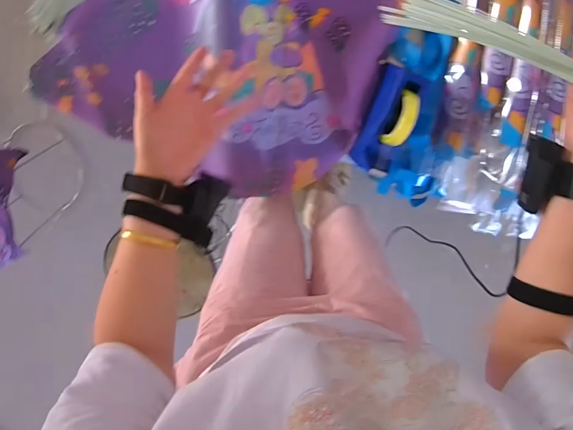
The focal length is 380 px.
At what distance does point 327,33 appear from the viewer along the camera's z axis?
647 mm

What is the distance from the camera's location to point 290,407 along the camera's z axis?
206 millimetres

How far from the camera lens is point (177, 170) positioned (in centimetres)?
39.8

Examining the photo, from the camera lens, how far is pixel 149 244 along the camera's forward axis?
0.389m

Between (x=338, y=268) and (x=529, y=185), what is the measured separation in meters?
0.386

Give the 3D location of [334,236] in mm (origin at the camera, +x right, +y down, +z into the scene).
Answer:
(88, 39, 700)

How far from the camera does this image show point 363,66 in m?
0.656

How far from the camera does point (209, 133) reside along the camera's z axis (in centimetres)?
42.3

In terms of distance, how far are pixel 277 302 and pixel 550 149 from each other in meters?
0.427

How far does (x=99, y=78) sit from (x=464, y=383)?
0.762 meters

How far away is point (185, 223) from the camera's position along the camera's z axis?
41.6cm

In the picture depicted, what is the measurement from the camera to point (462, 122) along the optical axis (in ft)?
2.235

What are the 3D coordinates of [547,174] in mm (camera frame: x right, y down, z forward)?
(253, -31, 308)

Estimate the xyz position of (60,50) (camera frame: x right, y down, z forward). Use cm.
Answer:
(-45.9, -31.5, 62.0)

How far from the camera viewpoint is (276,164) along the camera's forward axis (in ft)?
2.493

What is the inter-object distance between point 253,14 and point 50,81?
453 mm
